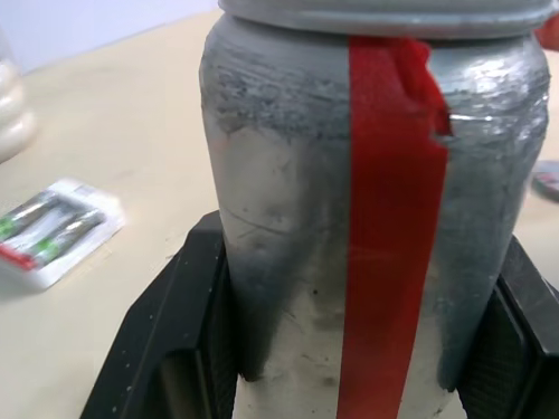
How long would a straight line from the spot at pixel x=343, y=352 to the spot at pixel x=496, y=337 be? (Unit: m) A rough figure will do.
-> 0.02m
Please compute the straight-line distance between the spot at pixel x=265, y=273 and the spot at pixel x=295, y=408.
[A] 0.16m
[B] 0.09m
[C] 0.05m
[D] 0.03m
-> D
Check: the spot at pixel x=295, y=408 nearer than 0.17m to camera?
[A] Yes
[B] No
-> A
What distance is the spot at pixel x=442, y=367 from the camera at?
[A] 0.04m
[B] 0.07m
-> B
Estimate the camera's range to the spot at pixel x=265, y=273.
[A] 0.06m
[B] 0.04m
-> A
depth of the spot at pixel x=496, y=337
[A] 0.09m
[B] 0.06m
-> B
